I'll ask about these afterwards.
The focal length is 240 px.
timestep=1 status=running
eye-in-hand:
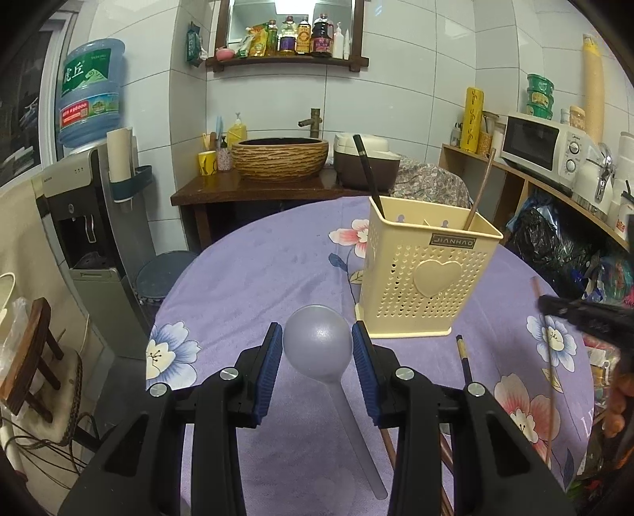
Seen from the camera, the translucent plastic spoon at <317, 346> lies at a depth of 0.116 m.
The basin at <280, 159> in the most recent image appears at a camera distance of 0.750 m.
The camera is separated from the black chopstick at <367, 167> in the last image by 0.236 m.
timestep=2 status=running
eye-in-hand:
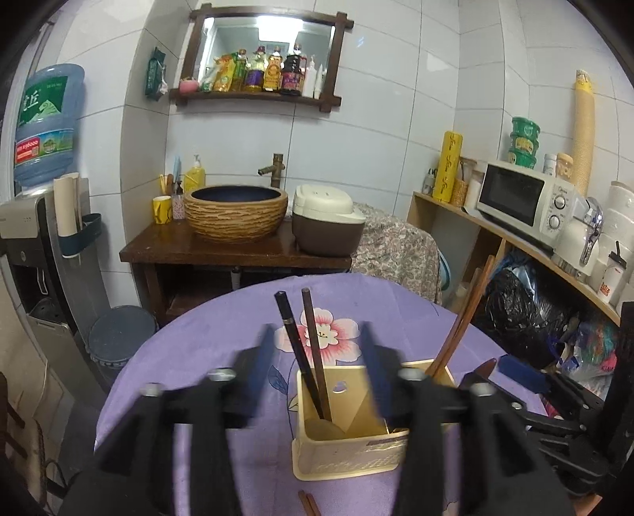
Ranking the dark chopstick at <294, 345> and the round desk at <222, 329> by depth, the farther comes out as the round desk.
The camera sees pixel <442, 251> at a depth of 1.253 m.
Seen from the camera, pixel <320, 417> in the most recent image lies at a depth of 0.193 m.
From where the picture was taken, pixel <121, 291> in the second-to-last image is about 0.662 m away.
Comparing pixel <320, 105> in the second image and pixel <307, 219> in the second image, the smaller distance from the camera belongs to pixel <307, 219> in the second image.
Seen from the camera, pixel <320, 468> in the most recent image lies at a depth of 0.178 m.
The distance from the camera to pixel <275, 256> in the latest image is 0.728 m.
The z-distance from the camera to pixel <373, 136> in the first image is 0.750 m.
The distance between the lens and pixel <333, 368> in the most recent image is 0.193 m.
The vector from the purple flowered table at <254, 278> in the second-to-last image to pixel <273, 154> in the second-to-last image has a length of 0.537 m.
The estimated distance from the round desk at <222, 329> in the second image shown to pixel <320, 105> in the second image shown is 0.990 m.
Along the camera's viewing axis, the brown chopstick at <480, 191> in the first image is 0.241 m out.
